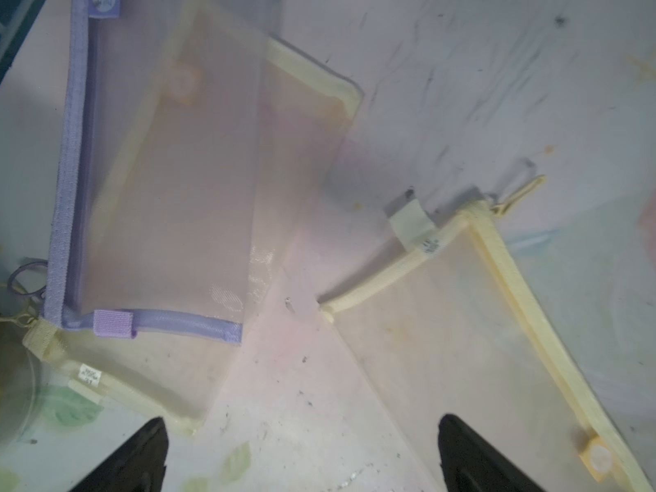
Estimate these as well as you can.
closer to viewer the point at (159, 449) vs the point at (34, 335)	The point at (159, 449)
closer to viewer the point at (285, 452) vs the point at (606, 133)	The point at (285, 452)
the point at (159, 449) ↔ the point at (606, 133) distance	30 centimeters
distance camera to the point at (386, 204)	18 centimeters
